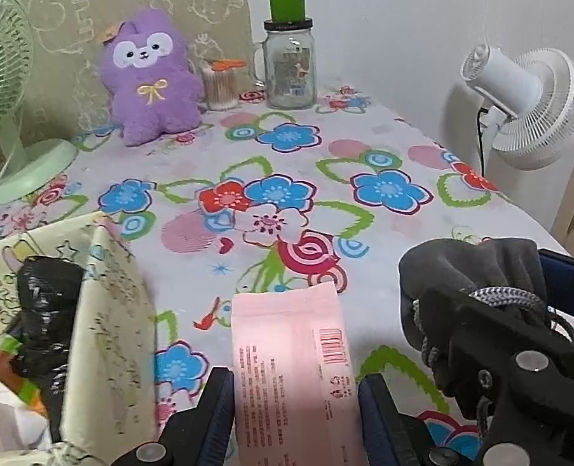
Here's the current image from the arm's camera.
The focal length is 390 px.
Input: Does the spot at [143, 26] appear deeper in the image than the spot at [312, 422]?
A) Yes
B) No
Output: A)
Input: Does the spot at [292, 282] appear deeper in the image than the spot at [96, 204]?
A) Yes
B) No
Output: B)
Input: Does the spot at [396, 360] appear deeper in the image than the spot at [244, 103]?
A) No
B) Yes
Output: A)
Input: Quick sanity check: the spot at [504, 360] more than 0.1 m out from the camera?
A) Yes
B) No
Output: B)
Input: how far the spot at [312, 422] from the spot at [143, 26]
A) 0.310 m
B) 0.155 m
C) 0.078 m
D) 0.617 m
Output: D)
